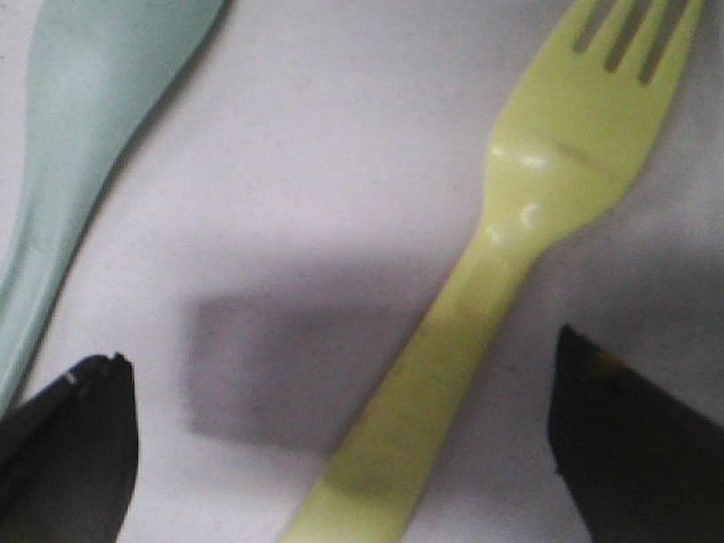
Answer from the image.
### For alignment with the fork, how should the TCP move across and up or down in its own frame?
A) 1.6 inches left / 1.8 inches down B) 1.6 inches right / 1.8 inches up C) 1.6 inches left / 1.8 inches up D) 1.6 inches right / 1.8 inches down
B) 1.6 inches right / 1.8 inches up

